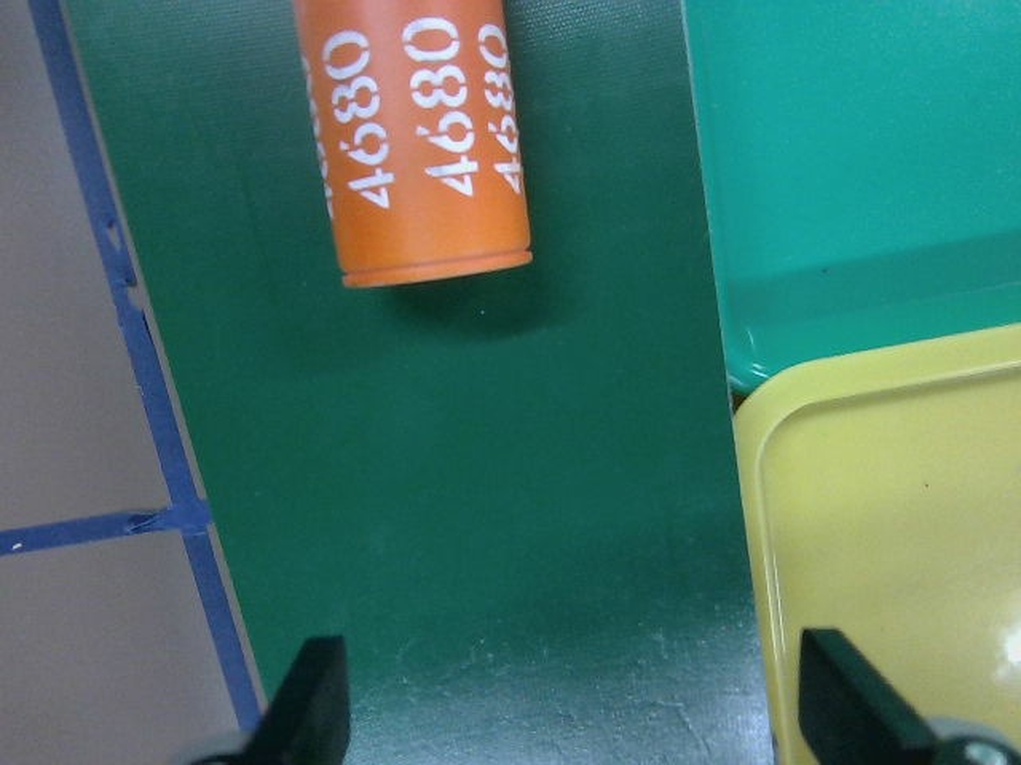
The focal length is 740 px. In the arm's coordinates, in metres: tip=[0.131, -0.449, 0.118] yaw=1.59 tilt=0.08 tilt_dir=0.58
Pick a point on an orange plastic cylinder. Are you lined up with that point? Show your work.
Orange plastic cylinder: pixel (409, 75)
Spot straight below the gripper: (547, 548)
Offset right in the image ≈ -0.030 m
Offset up in the image ≈ 0.120 m
Image right, in the arm's axes = (cos(yaw), sin(yaw)) = (cos(1.59), sin(1.59)) = (-0.019, 1.000)
Image up, in the arm's axes = (-sin(yaw), cos(yaw)) = (-1.000, -0.019)
Move = offset right · image right + offset up · image up = -0.030 · (-0.019, 1.000) + 0.120 · (-1.000, -0.019) = (-0.119, -0.032) m
Target = tip + move = (0.131, -0.449) + (-0.119, -0.032) = (0.012, -0.481) m
Distance to move = √((-0.119)² + (-0.032)²) = 0.123 m
Lined up (within 0.02 m)? 0.123 ≥ 0.02, so no
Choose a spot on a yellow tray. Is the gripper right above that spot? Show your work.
Yellow tray: pixel (881, 455)
Spot straight below the gripper: (547, 548)
Offset right in the image ≈ 0.133 m
Offset up in the image ≈ 0.005 m
Image right, in the arm's axes = (cos(yaw), sin(yaw)) = (cos(1.59), sin(1.59)) = (-0.019, 1.000)
Image up, in the arm's axes = (-sin(yaw), cos(yaw)) = (-1.000, -0.019)
Move = offset right · image right + offset up · image up = 0.133 · (-0.019, 1.000) + 0.005 · (-1.000, -0.019) = (-0.008, 0.133) m
Target = tip + move = (0.131, -0.449) + (-0.008, 0.133) = (0.123, -0.316) m
Distance to move = √((-0.008)² + 0.133²) = 0.133 m
Lined up (within 0.02 m)? 0.133 ≥ 0.02, so no
